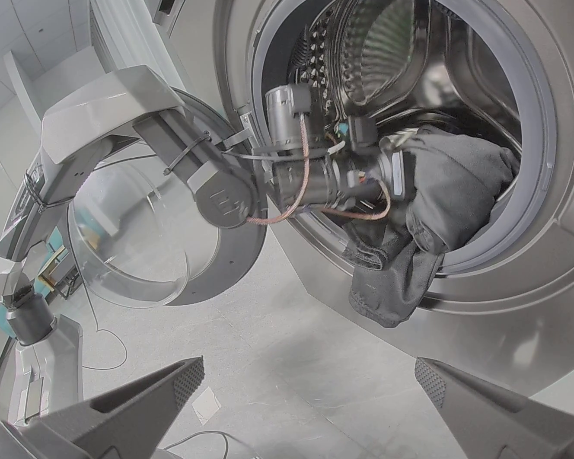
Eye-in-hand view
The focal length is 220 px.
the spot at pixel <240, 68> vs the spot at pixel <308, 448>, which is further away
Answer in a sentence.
Between the spot at pixel <240, 68> and the spot at pixel <308, 448>, the greater distance from the camera belongs to the spot at pixel <308, 448>.
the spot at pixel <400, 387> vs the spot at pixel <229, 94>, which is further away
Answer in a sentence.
Between the spot at pixel <400, 387> and the spot at pixel <229, 94>, the greater distance from the camera belongs to the spot at pixel <400, 387>.
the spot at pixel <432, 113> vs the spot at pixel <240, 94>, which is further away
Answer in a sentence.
Between the spot at pixel <432, 113> and the spot at pixel <240, 94>, the greater distance from the camera belongs to the spot at pixel <432, 113>.
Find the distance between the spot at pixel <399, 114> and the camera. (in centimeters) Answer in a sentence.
The distance between the lens and the spot at pixel <399, 114> is 40.8 centimetres.
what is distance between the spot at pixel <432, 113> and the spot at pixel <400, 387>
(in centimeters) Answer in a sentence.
The real-world distance between the spot at pixel <432, 113> and the spot at pixel <400, 387> is approximately 56.6 centimetres.
